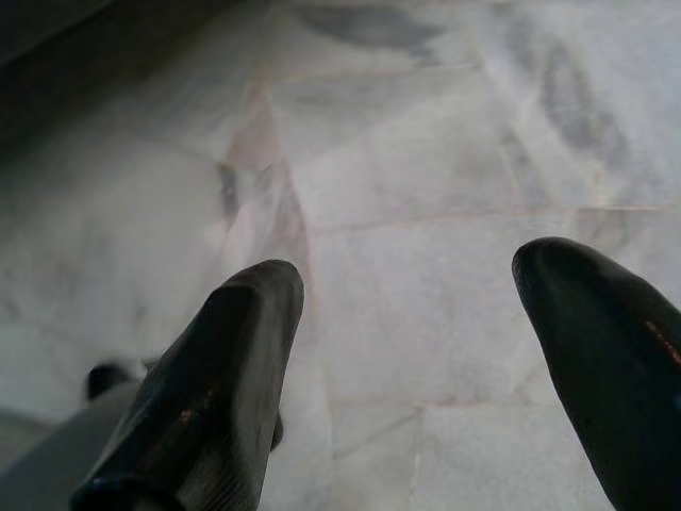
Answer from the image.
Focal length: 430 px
**Can you tell how far the spot at pixel (x=424, y=141) is from the camera (m)?**
~0.652 m

**Distance between the spot at pixel (x=396, y=458) and the spot at pixel (x=537, y=196) please
I need it in m.**
~0.442 m

**How much distance separates the camera from the spot at pixel (x=258, y=471) (m)?**
~0.070 m

**How far does the camera sit from the spot at pixel (x=219, y=131) (m)?**
~0.681 m

**Checking: how far is the spot at pixel (x=396, y=458) from my camera right now (m)?**
~0.626 m

**How far would I have to move to get from the spot at pixel (x=374, y=70) to the spot at pixel (x=302, y=473) in a straight line (m)?**
~0.613 m

